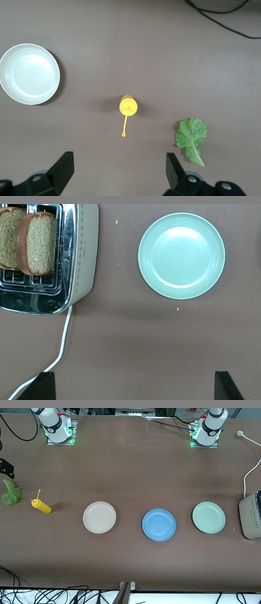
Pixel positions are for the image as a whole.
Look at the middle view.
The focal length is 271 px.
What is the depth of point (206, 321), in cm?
66.3
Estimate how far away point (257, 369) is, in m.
0.673
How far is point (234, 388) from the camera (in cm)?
12.7
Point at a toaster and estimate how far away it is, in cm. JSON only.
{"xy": [84, 247], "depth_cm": 53.0}
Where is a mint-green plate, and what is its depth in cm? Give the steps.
Location: (180, 254)
Edges: (137, 256), (225, 256)
Size in pixels = 225 − 137 = 88 px
True size ≈ 20.1 cm
Depth = focal length × true size / size in pixels = 271 × 20.1 / 88 = 61.9 cm
